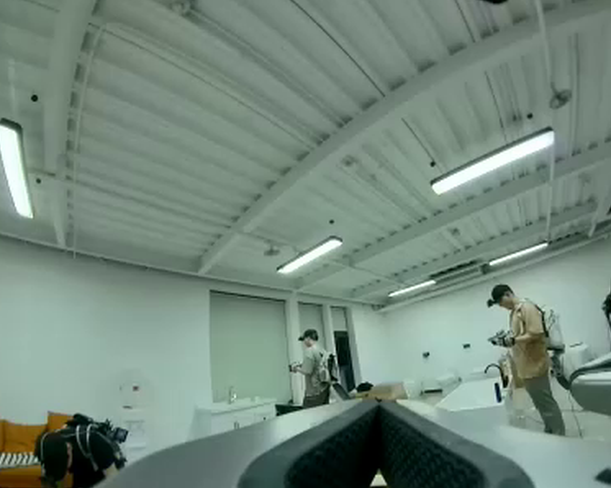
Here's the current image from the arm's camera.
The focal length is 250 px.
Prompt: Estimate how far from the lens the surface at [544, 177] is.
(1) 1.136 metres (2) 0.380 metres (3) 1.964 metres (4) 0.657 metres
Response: 3

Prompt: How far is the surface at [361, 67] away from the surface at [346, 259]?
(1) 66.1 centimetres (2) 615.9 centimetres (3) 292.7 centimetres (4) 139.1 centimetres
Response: 3

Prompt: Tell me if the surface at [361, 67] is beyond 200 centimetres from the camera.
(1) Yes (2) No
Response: 2

